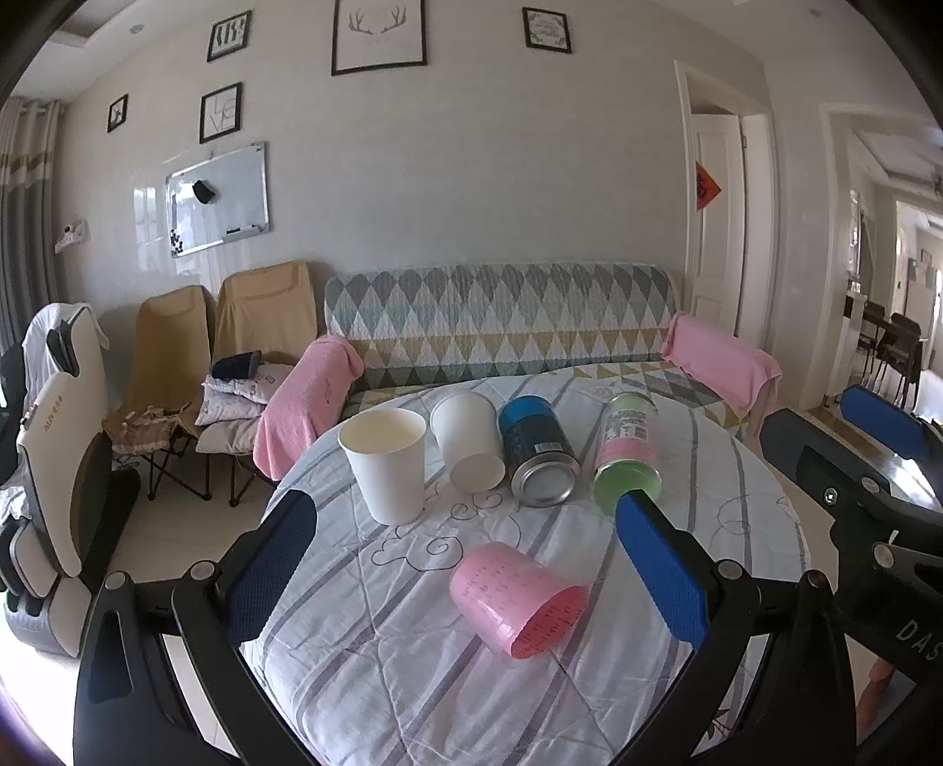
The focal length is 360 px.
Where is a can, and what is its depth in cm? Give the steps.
Location: (538, 453)
Edge pixels: (505, 459), (568, 442)
Span in pixels = sqrt((568 - 505)^2 + (459 - 442)^2) = 65 px
Actual span: about 5.9 cm
Distance from the camera = focal length * actual span / span in pixels = 360 * 5.9 / 65 = 32.7 cm
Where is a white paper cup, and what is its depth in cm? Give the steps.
Location: (388, 498)
Edge pixels: (350, 465), (423, 467)
Span in pixels = sqrt((423 - 350)^2 + (467 - 465)^2) = 73 px
Actual span: about 5.9 cm
Distance from the camera = focal length * actual span / span in pixels = 360 * 5.9 / 73 = 29.1 cm
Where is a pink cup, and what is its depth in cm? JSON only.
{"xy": [515, 602], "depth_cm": 17.5}
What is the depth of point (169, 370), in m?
1.360
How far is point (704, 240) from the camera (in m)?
2.162
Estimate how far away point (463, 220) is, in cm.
145.0
